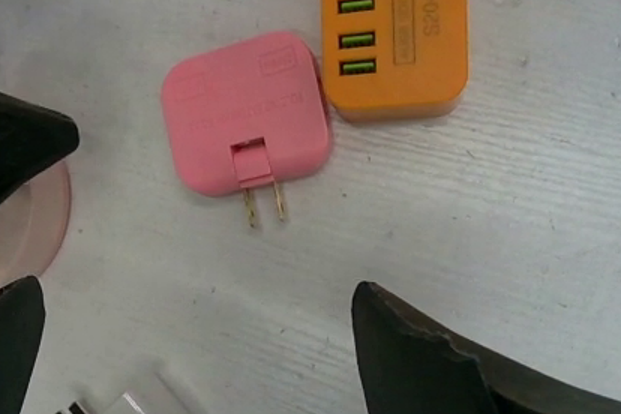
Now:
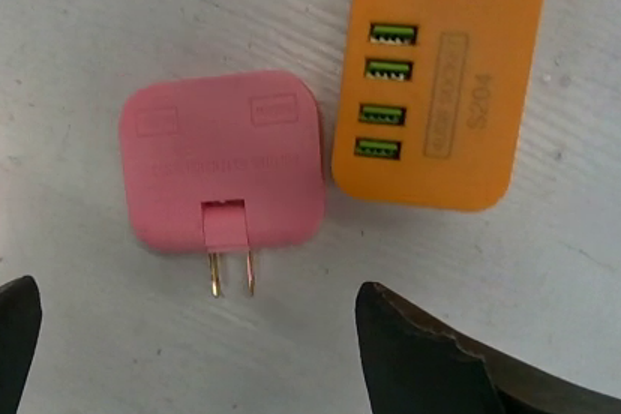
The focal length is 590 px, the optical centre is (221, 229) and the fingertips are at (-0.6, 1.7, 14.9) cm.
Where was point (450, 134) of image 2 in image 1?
[412, 43]
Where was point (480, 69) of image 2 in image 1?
out of view
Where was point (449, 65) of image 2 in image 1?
out of view
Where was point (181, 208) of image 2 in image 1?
[215, 153]
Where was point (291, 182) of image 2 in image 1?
[298, 115]
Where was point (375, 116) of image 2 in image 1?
[352, 42]
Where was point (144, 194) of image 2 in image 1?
[185, 146]
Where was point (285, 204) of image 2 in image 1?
[296, 134]
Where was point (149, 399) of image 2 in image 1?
[209, 336]
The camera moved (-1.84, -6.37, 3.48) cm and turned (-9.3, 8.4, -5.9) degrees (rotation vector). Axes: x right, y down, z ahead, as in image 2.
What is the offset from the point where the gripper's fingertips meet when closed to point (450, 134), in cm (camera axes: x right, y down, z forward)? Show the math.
Same point in image 1: (412, 43)
Lens distortion: small
Corrected for the turn = (412, 43) rotated by (9.3, -8.4, 5.9) degrees = (352, -42)
Parallax in y = -42 - 134 = -176 px
Pixels from centre = -42 - 229 = -271 px
Depth = (focal length * move down - pixels from centre * move ahead) / parallax = (590 * (-6.37) - (-271) * 3.48) / (-176) = (-3758.3 - (-943.08)) / (-176) = -2815.22 / (-176) = 16.0 cm
Right of the camera = (x - centre x) * depth / focal length = (450 - 221) * 16.0 / 590 = 6.2 cm
Down from the camera = (y - centre y) * depth / focal length = (134 - 229) * 16.0 / 590 = -2.6 cm
From the fingertips = (right, down, depth) - fingertips = (6.2, -2.6, 16.0) - (-0.6, 1.7, 14.9) = (6.8, -4.3, 1.1) cm
Would the fingertips close on that exact spot? no
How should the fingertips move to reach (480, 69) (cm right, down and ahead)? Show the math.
Same point in image 1: out of view, so can't triangulate
Estimated depth ~ 15.6 cm
Right of the camera = (x - centre x) * depth / focal length = (480 - 221) * 15.6 / 590 = 6.8 cm
Down from the camera = (y - centre y) * depth / focal length = (69 - 229) * 15.6 / 590 = -4.2 cm
From the fingertips = (right, down, depth) - fingertips = (6.8, -4.2, 15.6) - (-0.6, 1.7, 14.9) = (7.4, -5.9, 0.7) cm
Would the fingertips close on that exact spot? no
